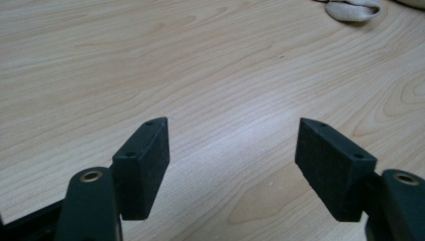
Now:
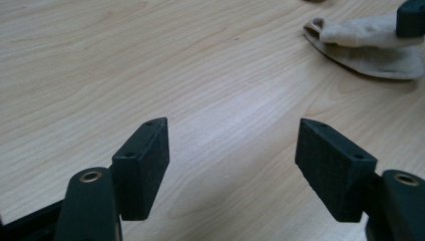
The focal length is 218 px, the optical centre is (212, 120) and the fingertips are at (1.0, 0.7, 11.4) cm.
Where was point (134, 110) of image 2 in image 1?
[190, 118]
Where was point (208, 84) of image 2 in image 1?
[259, 98]
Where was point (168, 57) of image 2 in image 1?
[219, 69]
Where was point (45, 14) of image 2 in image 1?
[104, 22]
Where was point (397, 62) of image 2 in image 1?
out of view
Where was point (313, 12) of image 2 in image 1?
[353, 35]
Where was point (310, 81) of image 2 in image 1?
[355, 102]
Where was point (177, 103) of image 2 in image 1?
[231, 114]
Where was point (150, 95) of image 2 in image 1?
[204, 105]
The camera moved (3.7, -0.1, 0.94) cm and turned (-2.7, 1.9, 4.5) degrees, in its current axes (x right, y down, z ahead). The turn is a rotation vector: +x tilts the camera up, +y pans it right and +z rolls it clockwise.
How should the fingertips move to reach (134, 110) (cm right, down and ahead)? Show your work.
Same point in image 1: (190, 118)
Lens distortion: small
With the camera's turn undone = (190, 118) rotated by (2.7, -1.9, -4.5) degrees = (182, 110)
Parallax in x = 182 - 134 = 48 px
Pixels from centre = 182 - 212 = -30 px
Depth = (focal length * move right - pixels from centre * move ahead) / parallax = (218 * 3.7 - (-30) * 0.94) / 48 = (806.6 - (-28.2)) / 48 = 834.8 / 48 = 17.4 cm
Right of the camera = (x - centre x) * depth / focal length = (134 - 212) * 17.4 / 218 = -6.2 cm
Down from the camera = (y - centre y) * depth / focal length = (110 - 120) * 17.4 / 218 = -0.8 cm
From the fingertips = (right, down, depth) - fingertips = (-6.2, -0.8, 17.4) - (1.0, 0.7, 11.4) = (-7.2, -1.5, 6.0) cm
If I closed now, would that point be between the fingertips? no
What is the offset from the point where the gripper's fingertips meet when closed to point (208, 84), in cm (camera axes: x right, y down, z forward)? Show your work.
Same point in image 1: (259, 98)
Lens distortion: small
With the camera's turn undone = (259, 98) rotated by (2.7, -1.9, -4.5) degrees = (249, 84)
Parallax in x = 249 - 208 = 41 px
Pixels from centre = 249 - 212 = 37 px
Depth = (focal length * move right - pixels from centre * move ahead) / parallax = (218 * 3.7 - 37 * 0.94) / 41 = (806.6 - 34.78) / 41 = 771.82 / 41 = 18.8 cm
Right of the camera = (x - centre x) * depth / focal length = (208 - 212) * 18.8 / 218 = -0.3 cm
Down from the camera = (y - centre y) * depth / focal length = (84 - 120) * 18.8 / 218 = -3.1 cm
From the fingertips = (right, down, depth) - fingertips = (-0.3, -3.1, 18.8) - (1.0, 0.7, 11.4) = (-1.3, -3.8, 7.4) cm
If I closed now, would that point be between the fingertips? no
